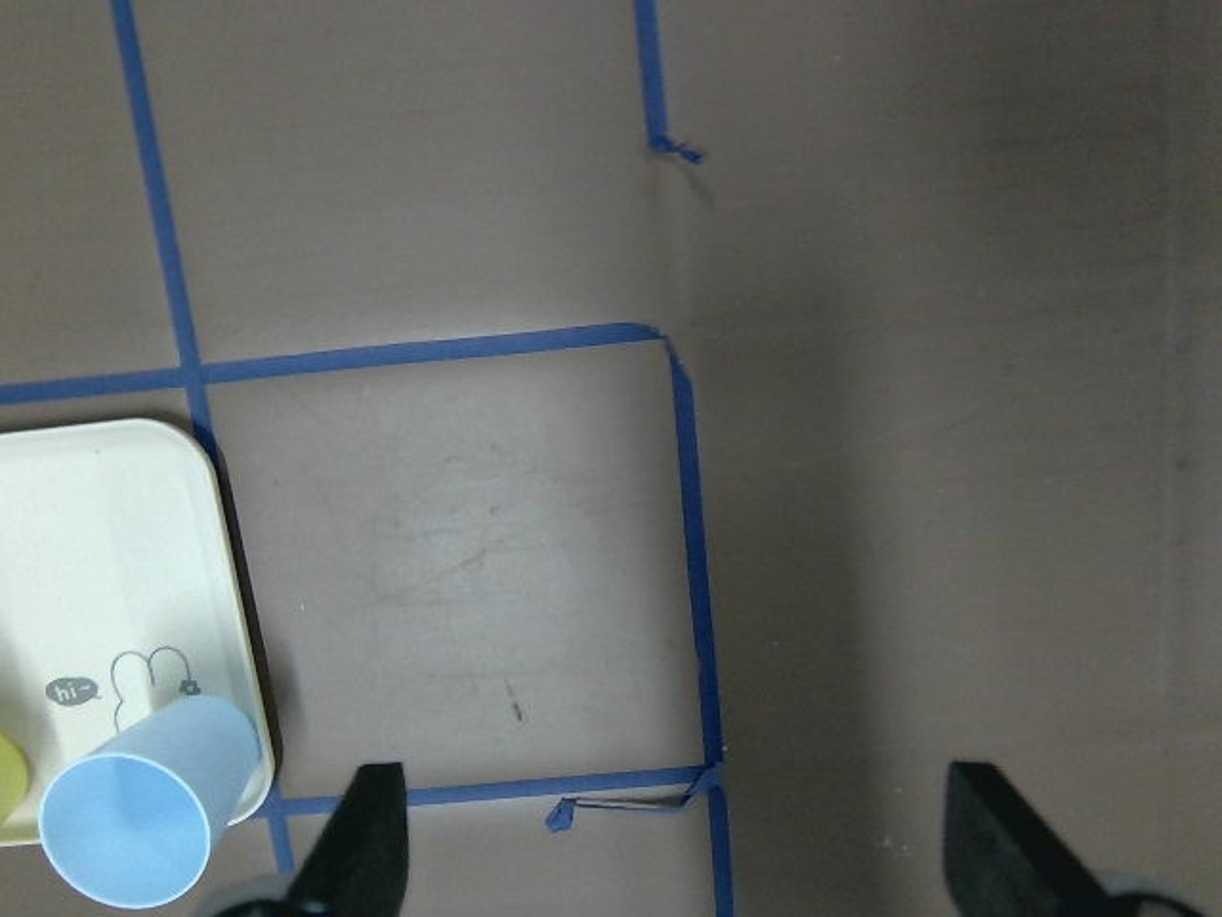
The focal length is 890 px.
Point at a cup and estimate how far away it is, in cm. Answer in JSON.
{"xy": [134, 816], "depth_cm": 44.1}
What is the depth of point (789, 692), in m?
0.466
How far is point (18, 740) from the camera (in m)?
0.475
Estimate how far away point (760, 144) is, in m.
0.414
